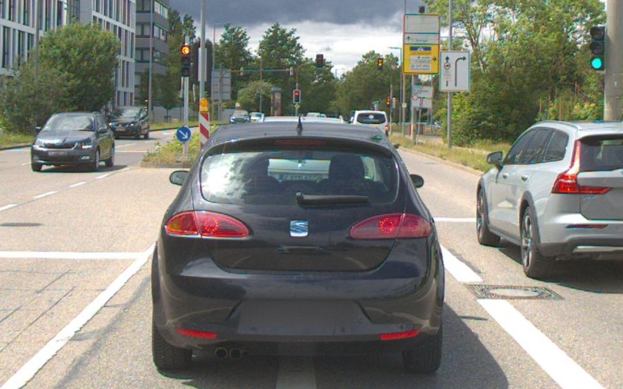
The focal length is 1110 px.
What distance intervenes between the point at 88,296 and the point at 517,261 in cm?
476

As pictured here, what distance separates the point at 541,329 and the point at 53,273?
16.2 ft

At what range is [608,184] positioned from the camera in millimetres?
9888

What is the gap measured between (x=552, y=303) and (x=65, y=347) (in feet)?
13.3

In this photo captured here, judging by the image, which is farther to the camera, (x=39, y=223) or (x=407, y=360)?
(x=39, y=223)

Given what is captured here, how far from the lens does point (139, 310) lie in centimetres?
870

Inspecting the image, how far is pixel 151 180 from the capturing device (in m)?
25.4

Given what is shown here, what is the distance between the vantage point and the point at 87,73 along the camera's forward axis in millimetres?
59553

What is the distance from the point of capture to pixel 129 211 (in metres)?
17.3

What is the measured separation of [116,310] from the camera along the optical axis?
28.6 ft

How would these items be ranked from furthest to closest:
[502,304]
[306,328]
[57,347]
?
[502,304] > [57,347] > [306,328]

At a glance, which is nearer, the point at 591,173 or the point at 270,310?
the point at 270,310

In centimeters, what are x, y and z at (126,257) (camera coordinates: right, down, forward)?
(-196, 63, 1186)

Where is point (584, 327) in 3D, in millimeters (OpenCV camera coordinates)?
(1999, 927, 8251)

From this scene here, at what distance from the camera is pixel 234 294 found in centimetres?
615

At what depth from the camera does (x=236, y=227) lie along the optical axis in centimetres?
624

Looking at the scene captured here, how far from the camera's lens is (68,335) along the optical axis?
7.74 m

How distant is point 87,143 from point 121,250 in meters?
16.8

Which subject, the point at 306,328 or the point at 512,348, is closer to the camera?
the point at 306,328

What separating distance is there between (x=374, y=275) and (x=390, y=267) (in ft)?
0.40

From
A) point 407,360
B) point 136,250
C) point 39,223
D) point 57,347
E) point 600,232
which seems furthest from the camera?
point 39,223

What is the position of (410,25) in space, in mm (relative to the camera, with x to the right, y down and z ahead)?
(5972, -9796, 67024)

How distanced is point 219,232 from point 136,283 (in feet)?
13.6
